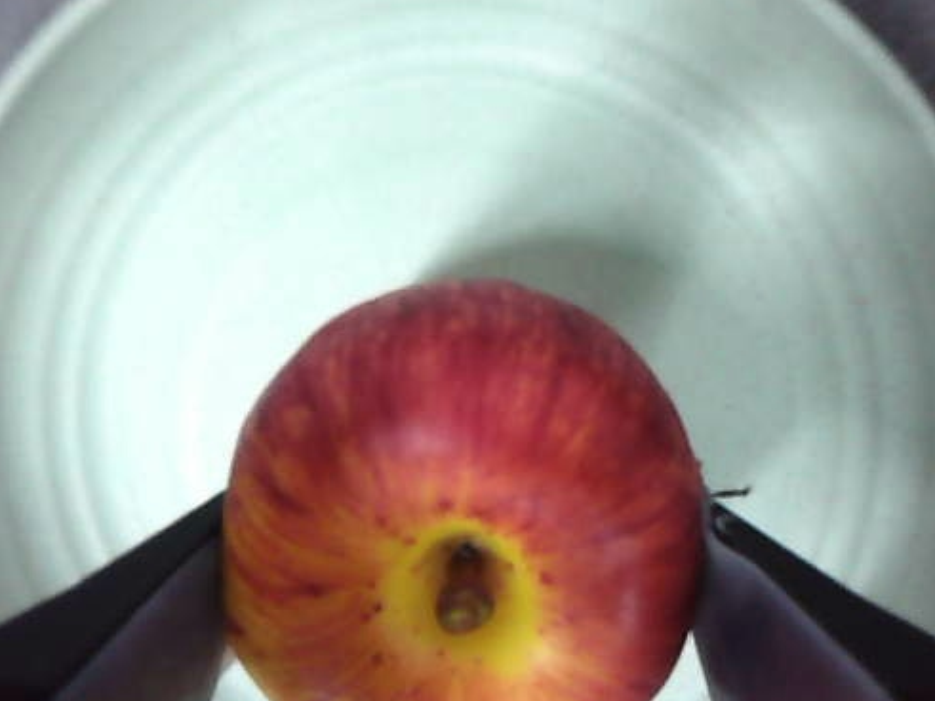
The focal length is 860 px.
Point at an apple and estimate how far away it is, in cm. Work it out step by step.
Pixel: (461, 524)
Endpoints: (225, 532), (699, 516)
Apparent size = √((699 − 225)² + (532 − 516)²) = 474 px
Real size ≈ 6.1 cm
Depth = focal length × real size ÷ apparent size = 860 × 6.1 ÷ 474 = 11.1 cm
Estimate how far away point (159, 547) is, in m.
0.115
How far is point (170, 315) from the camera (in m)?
0.171
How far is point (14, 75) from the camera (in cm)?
15.3
